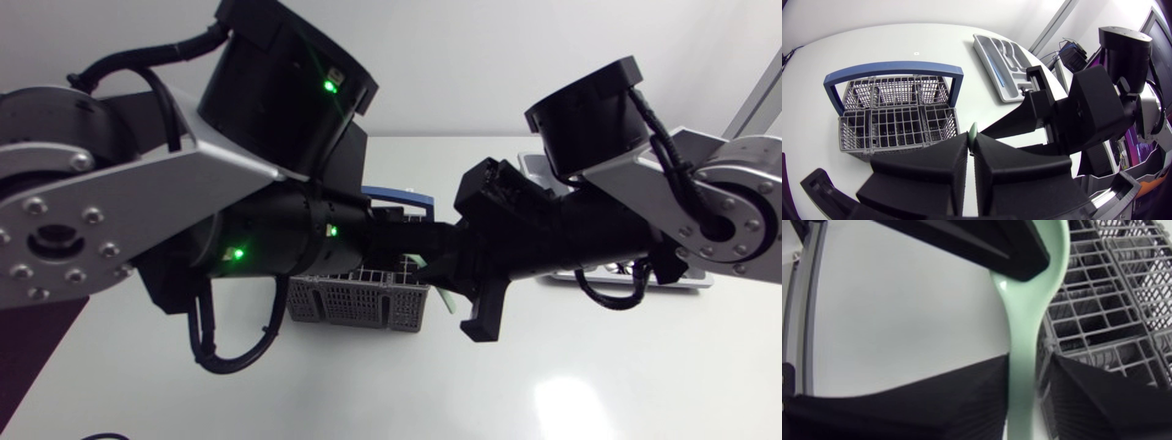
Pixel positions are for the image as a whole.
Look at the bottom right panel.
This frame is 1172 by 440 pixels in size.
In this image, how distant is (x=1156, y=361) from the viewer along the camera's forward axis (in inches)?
7.26

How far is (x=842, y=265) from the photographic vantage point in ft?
1.338

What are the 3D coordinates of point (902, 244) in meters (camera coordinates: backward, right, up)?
(-0.420, -0.111, 0.118)

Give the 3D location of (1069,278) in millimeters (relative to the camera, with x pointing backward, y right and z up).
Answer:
(-232, 73, 40)

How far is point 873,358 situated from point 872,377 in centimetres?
2.3

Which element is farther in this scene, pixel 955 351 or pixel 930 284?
pixel 930 284

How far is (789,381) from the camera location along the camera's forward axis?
0.906 feet

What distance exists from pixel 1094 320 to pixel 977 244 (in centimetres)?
16.0

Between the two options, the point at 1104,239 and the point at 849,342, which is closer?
the point at 1104,239

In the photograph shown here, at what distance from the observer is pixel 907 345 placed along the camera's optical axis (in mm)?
342

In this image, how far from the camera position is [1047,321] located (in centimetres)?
21.0

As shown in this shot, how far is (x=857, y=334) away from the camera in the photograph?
0.351 metres

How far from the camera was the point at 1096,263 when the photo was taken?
24.0 centimetres

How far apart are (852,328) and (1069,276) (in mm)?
264

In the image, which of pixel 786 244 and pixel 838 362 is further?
pixel 786 244

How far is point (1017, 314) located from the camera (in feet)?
0.320

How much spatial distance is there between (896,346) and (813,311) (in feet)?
0.444
